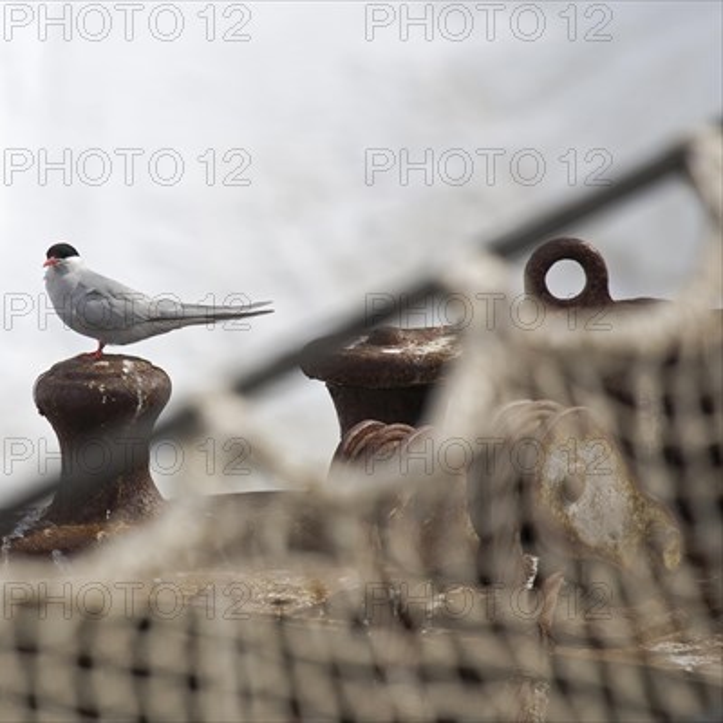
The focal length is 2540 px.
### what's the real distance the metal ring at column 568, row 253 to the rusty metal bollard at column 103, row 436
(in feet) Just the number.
2.3

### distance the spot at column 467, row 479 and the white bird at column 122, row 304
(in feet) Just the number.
3.9

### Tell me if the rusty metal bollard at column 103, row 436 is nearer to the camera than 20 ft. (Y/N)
Y

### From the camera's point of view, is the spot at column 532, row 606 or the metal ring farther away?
metal ring

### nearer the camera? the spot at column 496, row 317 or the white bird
spot at column 496, row 317

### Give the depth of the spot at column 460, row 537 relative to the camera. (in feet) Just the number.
9.5

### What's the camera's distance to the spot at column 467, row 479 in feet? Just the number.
9.3

